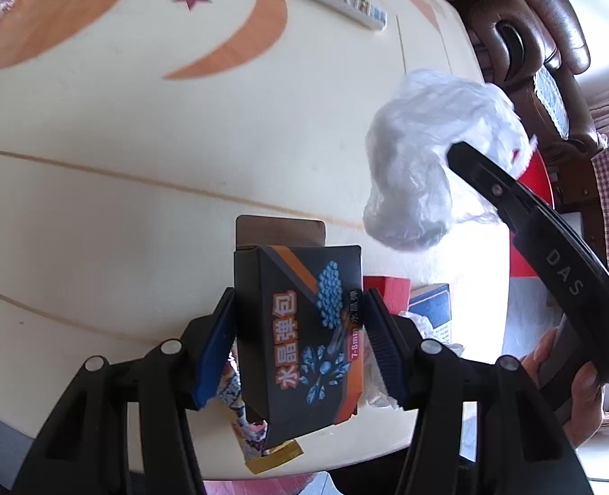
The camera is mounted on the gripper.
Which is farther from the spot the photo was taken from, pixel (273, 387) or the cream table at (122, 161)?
The cream table at (122, 161)
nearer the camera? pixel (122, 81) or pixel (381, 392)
Pixel (122, 81)
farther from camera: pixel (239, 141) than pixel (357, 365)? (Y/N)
Y
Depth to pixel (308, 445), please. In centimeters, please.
18.4 centimetres
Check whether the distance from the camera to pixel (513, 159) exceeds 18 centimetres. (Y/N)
N
